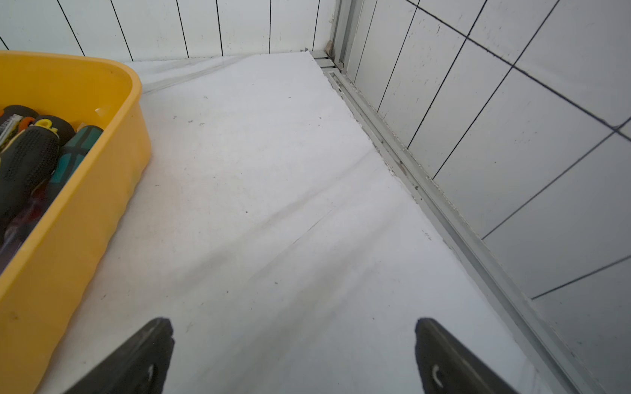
Query: Could you estimate how much farther the spot at pixel (232,67) is from the camera than the spot at pixel (509,152) in m? Number only.
Result: 0.092
Query: what is distance of the spot at pixel (485,46) to the camera
Use m. Number only.
Result: 0.253
Query: How far off is the spot at pixel (271,264) from whoever took this picture in m? Number only.
Result: 0.183
Query: The spot at pixel (485,46) is how far from the spot at pixel (355,321) in m? Number only.
Result: 0.265
Query: I need to know which of the spot at pixel (23,344) and the spot at pixel (355,321) is farther from the camera.
Result: spot at pixel (355,321)
